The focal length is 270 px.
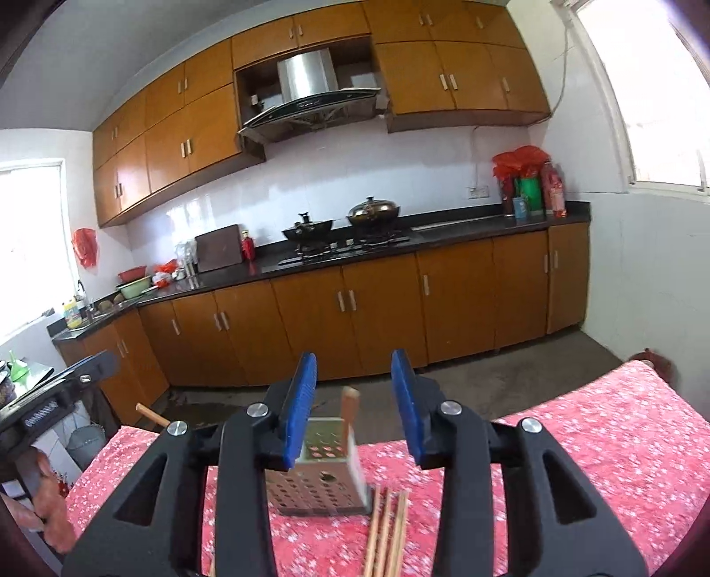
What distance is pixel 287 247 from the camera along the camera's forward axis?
188.5 cm

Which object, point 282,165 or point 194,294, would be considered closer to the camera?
point 194,294

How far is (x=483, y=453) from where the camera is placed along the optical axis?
61 millimetres

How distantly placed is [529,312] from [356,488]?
1509mm

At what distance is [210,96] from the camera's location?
1.26 meters

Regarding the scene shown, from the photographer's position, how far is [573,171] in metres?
1.20

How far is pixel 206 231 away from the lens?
190.0cm

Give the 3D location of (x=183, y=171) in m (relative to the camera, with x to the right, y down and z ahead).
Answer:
(-1.119, -0.763, 1.414)

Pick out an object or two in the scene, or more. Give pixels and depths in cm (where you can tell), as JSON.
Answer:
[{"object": "utensil holder", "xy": [317, 483], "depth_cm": 23.5}, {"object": "table", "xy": [621, 443]}, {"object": "brown-handled utensil", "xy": [349, 406]}]

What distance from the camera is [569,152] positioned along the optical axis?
3.844ft

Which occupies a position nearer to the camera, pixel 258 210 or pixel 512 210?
pixel 512 210

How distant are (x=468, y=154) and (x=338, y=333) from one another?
1.49 meters

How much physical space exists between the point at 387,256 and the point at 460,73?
4.048ft

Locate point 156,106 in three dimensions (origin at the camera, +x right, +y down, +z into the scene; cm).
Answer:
(-144.6, -132.8, 126.4)

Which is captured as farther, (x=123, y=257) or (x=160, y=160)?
(x=123, y=257)

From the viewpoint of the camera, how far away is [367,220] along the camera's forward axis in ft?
4.77

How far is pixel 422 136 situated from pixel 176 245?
6.567 feet

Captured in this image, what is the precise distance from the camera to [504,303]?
53.18 inches
